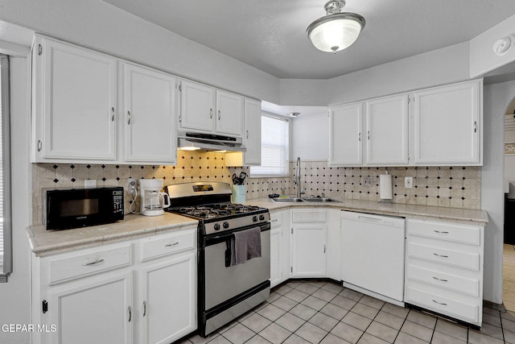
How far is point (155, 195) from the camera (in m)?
2.19
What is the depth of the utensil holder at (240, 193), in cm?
310.2
